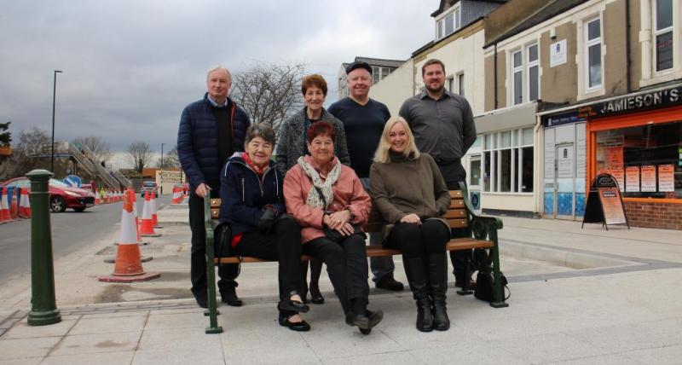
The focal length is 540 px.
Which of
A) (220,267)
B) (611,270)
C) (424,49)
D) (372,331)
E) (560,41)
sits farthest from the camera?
(424,49)

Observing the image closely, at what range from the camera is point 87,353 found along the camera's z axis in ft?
10.7

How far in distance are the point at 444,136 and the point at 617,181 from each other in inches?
404

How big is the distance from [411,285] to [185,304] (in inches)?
76.0

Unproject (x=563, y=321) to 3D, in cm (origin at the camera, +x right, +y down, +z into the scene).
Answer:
(158, 99, 384)

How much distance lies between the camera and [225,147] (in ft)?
15.0

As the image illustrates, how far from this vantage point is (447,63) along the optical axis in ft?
71.4

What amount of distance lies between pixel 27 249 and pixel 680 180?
1310 centimetres

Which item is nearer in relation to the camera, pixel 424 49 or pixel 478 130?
pixel 478 130

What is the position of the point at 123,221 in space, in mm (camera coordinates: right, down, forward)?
(-2661, 474, 6586)

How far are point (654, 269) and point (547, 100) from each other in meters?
10.9

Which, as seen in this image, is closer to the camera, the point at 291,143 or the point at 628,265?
the point at 291,143

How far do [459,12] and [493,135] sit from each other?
241 inches

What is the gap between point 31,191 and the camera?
13.0ft

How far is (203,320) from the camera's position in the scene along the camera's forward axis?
159 inches

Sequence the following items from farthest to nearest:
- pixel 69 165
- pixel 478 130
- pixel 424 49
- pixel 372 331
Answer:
pixel 69 165
pixel 424 49
pixel 478 130
pixel 372 331

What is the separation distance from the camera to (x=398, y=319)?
4.00 metres

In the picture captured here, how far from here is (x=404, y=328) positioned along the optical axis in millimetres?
3750

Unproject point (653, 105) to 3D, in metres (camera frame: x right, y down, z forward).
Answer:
(6.80, -1.68, 11.73)

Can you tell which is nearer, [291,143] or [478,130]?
[291,143]

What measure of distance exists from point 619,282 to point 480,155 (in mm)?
14956

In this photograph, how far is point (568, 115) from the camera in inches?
583

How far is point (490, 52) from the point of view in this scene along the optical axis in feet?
62.1
